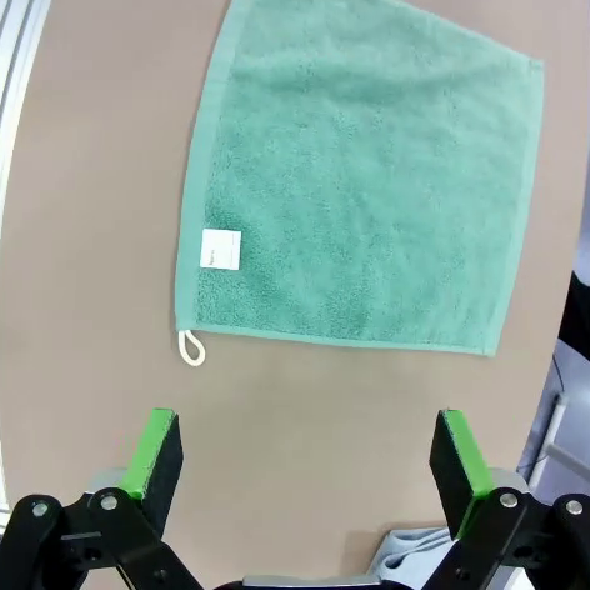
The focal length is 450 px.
1. I'm about to grab the white label. How wide is it in cm? Roughly is fine.
Approx. 3 cm.
2. Report the depth value at the green towel. (Unit: cm) Roughly is fine.
Approx. 38 cm.
3. How far is the white label from me, looking through this camera in cm? Roughly is fine.
Approx. 36 cm.
